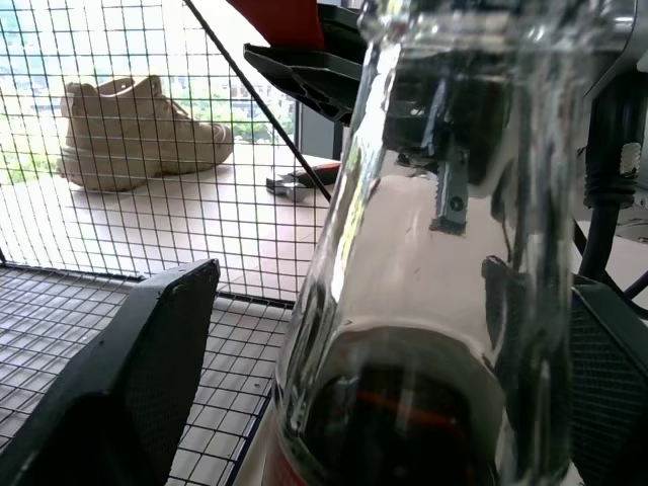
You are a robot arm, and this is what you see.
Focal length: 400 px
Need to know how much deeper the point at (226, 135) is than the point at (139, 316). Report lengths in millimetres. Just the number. 563
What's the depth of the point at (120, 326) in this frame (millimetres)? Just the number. 65
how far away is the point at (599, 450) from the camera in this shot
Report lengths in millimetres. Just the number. 64
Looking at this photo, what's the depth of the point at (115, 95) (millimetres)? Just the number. 466
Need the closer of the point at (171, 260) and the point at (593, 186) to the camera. point at (593, 186)
